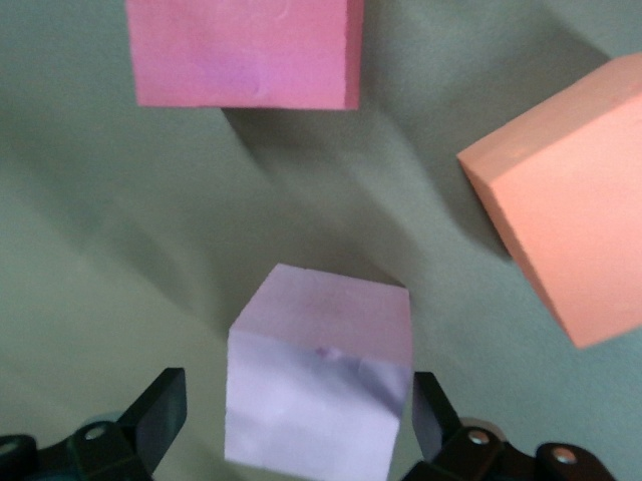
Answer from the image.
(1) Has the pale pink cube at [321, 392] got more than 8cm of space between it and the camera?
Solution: Yes
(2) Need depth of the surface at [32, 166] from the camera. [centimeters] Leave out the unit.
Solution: 18.9
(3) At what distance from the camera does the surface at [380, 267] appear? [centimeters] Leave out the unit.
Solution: 17.7
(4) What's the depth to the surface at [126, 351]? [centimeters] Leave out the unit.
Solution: 21.7
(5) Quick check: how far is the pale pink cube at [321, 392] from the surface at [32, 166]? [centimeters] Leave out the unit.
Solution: 17.7
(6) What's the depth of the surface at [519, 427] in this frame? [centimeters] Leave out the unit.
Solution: 19.3
